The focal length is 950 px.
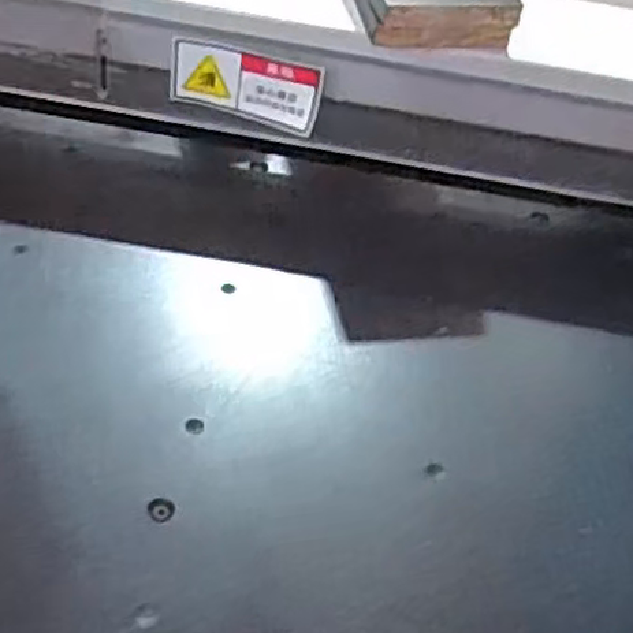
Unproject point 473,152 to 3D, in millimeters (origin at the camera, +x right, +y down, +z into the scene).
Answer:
(105, -109, 629)

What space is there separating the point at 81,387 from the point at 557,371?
0.276m

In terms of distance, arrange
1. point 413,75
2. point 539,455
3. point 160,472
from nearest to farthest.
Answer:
point 160,472 → point 539,455 → point 413,75

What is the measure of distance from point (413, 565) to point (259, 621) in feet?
0.265

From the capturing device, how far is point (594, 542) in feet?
1.631

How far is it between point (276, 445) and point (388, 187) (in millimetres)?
243

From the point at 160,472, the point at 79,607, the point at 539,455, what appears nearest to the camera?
the point at 79,607

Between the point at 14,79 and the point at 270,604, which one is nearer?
the point at 270,604

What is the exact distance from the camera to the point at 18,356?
524 millimetres

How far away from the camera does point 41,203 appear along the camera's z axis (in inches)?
27.33

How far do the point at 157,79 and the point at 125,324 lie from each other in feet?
0.606

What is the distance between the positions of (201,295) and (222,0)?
0.191 m

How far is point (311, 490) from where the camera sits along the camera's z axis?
486 mm

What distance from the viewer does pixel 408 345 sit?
1.875 feet

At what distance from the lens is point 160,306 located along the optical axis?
554 millimetres

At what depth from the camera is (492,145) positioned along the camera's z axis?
24.63 inches

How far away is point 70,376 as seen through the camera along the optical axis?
51.7 cm

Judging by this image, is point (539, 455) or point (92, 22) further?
point (92, 22)

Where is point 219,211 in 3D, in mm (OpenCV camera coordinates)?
(-71, -77, 683)

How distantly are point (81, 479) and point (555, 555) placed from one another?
0.241 m

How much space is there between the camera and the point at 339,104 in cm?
61.0

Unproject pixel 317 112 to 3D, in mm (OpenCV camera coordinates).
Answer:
(1, -134, 614)

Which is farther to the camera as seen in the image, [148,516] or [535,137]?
[535,137]
